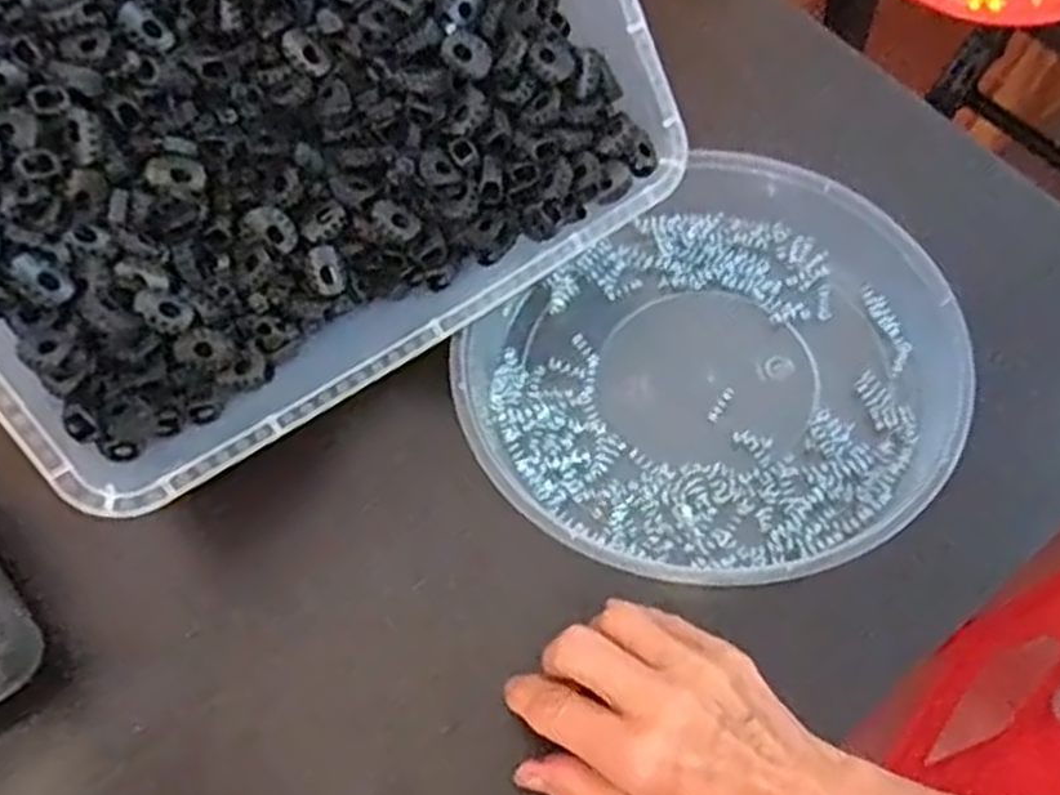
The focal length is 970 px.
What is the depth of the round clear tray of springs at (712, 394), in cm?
46.2
